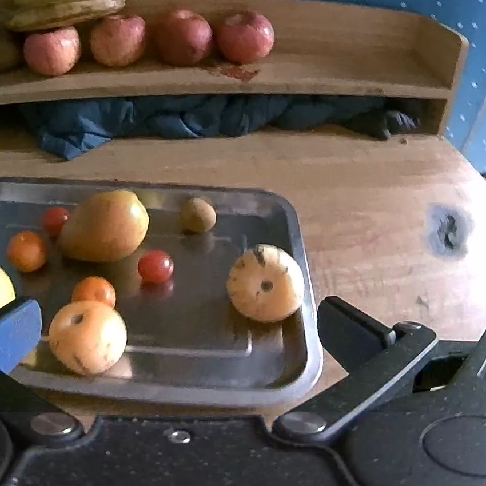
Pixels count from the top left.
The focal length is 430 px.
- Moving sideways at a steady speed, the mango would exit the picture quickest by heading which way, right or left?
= left
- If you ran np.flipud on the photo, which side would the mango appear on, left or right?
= left
